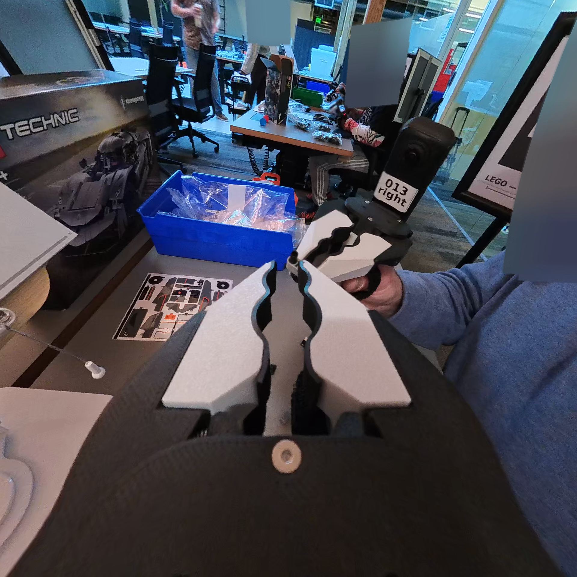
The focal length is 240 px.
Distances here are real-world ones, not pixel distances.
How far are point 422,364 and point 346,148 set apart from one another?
5.488ft

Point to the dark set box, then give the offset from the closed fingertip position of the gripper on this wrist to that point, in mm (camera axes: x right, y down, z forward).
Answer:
(71,150), offset (-310, -183, 195)

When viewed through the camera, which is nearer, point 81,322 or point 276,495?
point 276,495

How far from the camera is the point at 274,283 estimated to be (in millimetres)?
127

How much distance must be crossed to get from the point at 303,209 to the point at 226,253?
200.1cm

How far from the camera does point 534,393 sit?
10.17 inches

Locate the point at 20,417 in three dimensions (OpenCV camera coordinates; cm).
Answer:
(-30.3, 14.6, 27.4)

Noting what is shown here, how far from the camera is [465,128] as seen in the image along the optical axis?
130.02 inches

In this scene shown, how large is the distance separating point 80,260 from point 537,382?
2.096 ft

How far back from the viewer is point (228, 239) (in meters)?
0.466

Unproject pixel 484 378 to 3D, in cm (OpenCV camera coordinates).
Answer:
(25.7, 11.8, 31.7)

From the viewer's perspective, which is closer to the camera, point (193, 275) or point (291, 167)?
point (193, 275)

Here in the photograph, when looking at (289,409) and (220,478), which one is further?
(289,409)

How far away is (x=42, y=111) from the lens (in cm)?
30.0

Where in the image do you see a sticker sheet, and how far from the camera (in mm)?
(175,306), 419 mm

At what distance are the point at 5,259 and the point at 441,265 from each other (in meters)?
2.407

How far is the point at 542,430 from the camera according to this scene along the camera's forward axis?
0.242 meters

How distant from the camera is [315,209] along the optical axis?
7.135 ft

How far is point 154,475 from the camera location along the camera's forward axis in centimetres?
4.6
